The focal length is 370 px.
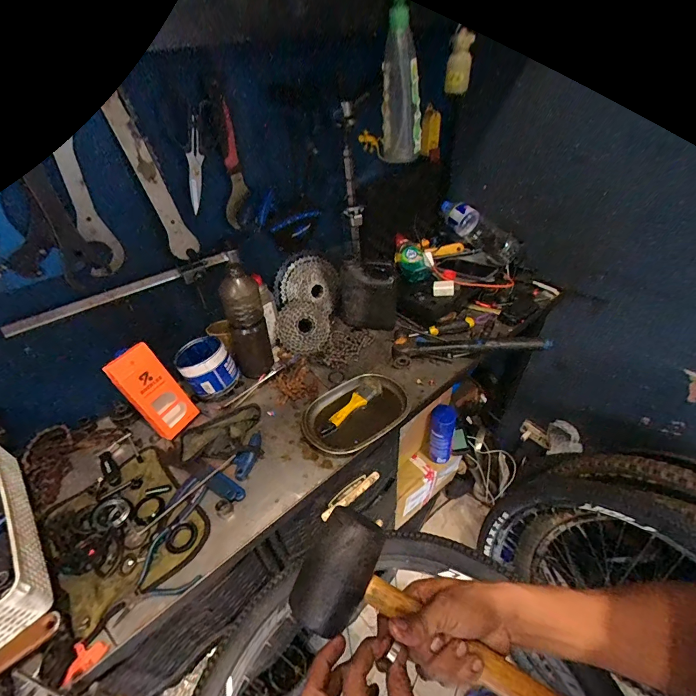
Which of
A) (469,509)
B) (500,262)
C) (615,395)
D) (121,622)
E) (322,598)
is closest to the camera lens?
(322,598)

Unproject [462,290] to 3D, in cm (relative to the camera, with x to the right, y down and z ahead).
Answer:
(28.4, -14.3, 90.7)

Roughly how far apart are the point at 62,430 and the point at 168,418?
0.643 feet

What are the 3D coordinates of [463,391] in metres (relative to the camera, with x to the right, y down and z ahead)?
(0.413, 0.156, 1.308)

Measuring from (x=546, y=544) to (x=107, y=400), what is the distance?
1170mm

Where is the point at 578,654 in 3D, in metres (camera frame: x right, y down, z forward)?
(0.224, 0.298, 0.357)

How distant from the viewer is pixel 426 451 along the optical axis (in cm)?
112.7

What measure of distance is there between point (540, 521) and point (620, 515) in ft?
0.69

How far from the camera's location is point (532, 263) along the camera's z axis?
40.09 inches

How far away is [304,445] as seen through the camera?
0.69 m

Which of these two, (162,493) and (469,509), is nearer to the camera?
(162,493)

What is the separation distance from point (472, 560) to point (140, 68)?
3.076 feet

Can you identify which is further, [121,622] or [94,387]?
[94,387]

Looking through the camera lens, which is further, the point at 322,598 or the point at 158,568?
the point at 158,568

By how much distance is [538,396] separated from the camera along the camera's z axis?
1241 millimetres

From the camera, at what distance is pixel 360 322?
92.3 cm

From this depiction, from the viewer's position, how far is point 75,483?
25.39 inches

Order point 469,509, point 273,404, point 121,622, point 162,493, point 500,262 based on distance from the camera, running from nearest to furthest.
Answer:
point 121,622 < point 162,493 < point 273,404 < point 500,262 < point 469,509

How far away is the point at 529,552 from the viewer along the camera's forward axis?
1075 millimetres

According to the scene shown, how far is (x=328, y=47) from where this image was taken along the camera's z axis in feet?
1.85

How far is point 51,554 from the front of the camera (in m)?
0.56

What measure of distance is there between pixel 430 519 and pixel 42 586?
46.12 inches

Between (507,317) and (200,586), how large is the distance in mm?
842
